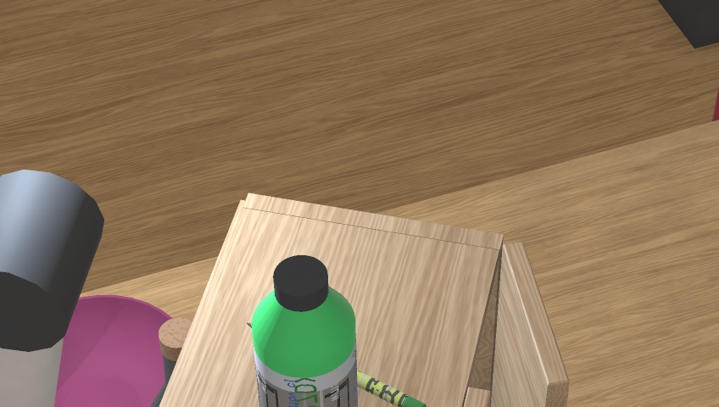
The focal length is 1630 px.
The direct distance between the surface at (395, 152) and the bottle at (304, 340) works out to 201 cm.
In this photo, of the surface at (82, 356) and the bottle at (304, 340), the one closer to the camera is the bottle at (304, 340).
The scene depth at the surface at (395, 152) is 289 cm.
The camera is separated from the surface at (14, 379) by 111 cm.
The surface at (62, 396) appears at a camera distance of 159 cm.
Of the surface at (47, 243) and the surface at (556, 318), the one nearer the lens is the surface at (47, 243).
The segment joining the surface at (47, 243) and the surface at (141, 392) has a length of 59 cm.
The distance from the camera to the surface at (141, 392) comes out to 159 cm.
